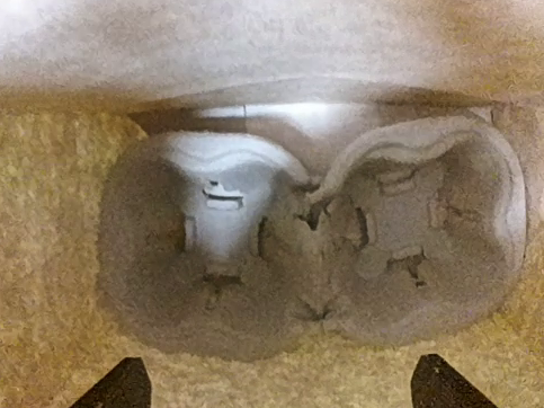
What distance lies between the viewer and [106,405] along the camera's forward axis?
7.6cm

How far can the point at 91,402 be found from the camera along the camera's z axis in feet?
0.24

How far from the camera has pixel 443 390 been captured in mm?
81

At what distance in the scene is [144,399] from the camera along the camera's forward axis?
3.98 inches

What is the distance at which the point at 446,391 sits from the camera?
7.9 cm

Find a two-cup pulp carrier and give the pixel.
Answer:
(314, 239)
